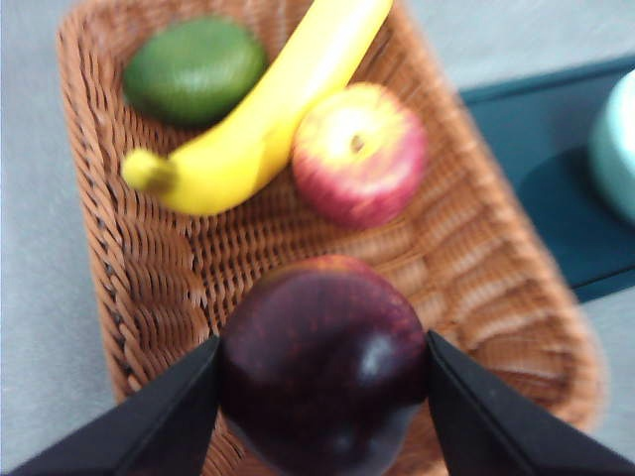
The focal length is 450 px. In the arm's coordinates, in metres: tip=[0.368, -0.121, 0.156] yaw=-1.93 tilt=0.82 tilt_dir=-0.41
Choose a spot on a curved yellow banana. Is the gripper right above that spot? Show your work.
Curved yellow banana: pixel (263, 113)
Going straight down, the gripper lands at: (328, 346)
Gap right in the picture ≈ -0.030 m
Gap up in the picture ≈ 0.136 m
Picture right, in the arm's axes = (cos(yaw), sin(yaw)) = (cos(-1.93), sin(-1.93)) = (-0.352, -0.936)
Picture up, in the arm's axes = (-sin(yaw), cos(yaw)) = (0.936, -0.352)
Move = gap right × picture right + gap up × picture up = -0.030 × (-0.352, -0.936) + 0.136 × (0.936, -0.352) = (0.138, -0.020) m
Goal = tip + move = (0.368, -0.121) + (0.138, -0.020) = (0.506, -0.141) m
Distance to move = √(0.138² + (-0.020)²) = 0.139 m
Lined up (within 0.02 m)? 0.139 ≥ 0.02, so no
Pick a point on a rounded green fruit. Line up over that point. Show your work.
Rounded green fruit: pixel (193, 68)
Going straight down, the gripper lands at: (328, 346)
Gap right in the picture ≈ -0.068 m
Gap up in the picture ≈ 0.160 m
Picture right, in the arm's axes = (cos(yaw), sin(yaw)) = (cos(-1.93), sin(-1.93)) = (-0.352, -0.936)
Picture up, in the arm's axes = (-sin(yaw), cos(yaw)) = (0.936, -0.352)
Move = gap right × picture right + gap up × picture up = -0.068 × (-0.352, -0.936) + 0.160 × (0.936, -0.352) = (0.174, 0.007) m
Goal = tip + move = (0.368, -0.121) + (0.174, 0.007) = (0.542, -0.114) m
Distance to move = √(0.174² + 0.007²) = 0.174 m
Lined up already (within 0.02 m)? 0.174 ≥ 0.02, so no
